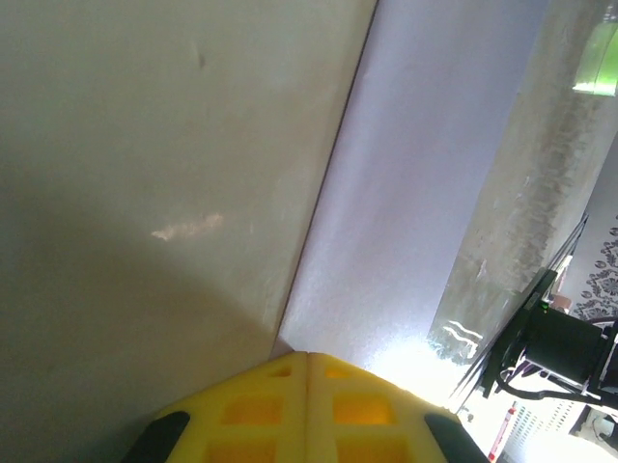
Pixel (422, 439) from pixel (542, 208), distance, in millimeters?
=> About 275 mm
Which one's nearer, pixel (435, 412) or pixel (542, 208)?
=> Pixel (435, 412)
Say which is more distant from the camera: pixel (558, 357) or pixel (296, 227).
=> Pixel (558, 357)
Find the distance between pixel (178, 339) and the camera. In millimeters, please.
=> About 63 mm
